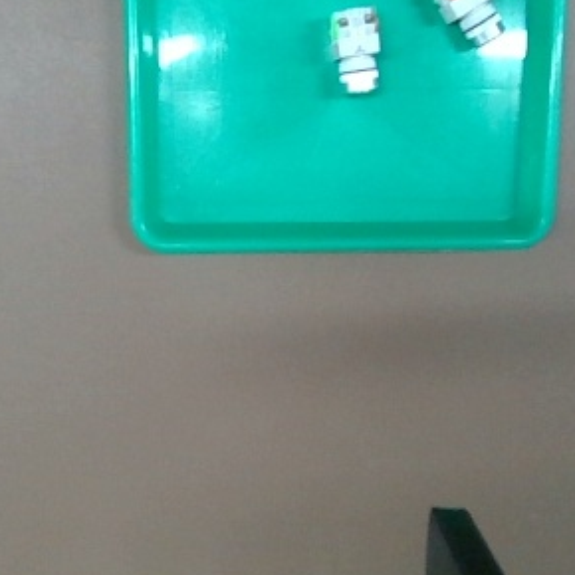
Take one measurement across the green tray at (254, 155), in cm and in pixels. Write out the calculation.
Actual size ≈ 33.5 cm
Edges: (129, 83), (560, 83)
Apparent size = 560 − 129 = 431 px
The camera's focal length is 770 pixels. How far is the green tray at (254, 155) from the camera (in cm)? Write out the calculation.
Distance from the camera = focal length × actual size / apparent size = 770 × 33.5 / 431 = 59.8 cm
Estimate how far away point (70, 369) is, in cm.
64.3
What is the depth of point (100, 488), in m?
0.663
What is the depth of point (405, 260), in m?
0.642
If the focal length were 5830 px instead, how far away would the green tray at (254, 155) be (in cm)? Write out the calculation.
Distance from the camera = focal length × actual size / apparent size = 5830 × 33.5 / 431 = 453.1 cm
